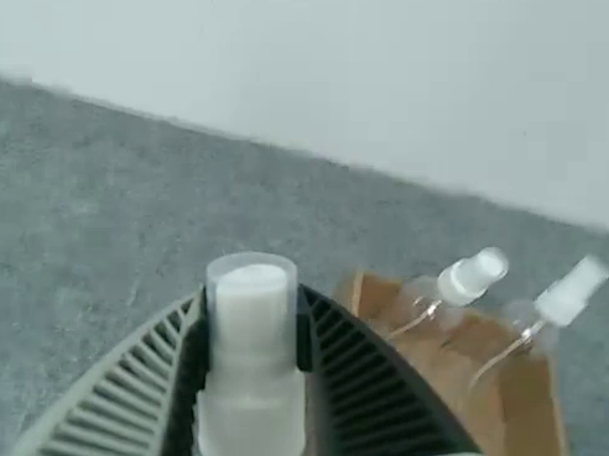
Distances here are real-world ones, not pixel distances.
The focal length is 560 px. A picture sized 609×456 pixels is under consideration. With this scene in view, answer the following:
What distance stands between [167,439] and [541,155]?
582mm

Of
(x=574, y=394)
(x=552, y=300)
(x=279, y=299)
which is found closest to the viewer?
(x=279, y=299)

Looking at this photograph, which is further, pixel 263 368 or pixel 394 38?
pixel 394 38

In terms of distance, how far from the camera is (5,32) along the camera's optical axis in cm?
49.5

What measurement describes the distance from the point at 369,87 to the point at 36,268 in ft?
1.081

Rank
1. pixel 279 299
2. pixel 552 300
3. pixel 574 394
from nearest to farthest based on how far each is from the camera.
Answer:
pixel 279 299
pixel 552 300
pixel 574 394

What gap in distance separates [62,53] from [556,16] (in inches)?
16.95

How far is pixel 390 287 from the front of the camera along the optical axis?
454 mm

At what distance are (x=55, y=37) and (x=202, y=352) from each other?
468 millimetres

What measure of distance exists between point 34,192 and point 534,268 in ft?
1.667

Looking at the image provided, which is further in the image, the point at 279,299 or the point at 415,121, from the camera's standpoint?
the point at 415,121

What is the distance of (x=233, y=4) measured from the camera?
47.2cm

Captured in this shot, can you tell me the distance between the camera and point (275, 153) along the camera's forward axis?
0.588 m

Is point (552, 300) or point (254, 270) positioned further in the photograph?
point (552, 300)

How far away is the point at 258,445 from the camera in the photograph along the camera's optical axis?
0.133 meters

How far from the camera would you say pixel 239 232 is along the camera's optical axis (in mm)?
503

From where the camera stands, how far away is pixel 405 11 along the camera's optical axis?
0.476m

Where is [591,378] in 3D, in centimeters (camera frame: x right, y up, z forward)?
(27.7, -14.6, 54.6)

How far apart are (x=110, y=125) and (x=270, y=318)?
46.0 cm

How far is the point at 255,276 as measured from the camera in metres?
0.126

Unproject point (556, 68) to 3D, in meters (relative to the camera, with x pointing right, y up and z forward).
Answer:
(0.224, 0.142, 0.511)

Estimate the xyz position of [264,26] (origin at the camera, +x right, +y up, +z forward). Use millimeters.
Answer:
(-35, 174, 486)

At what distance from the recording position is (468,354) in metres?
0.459
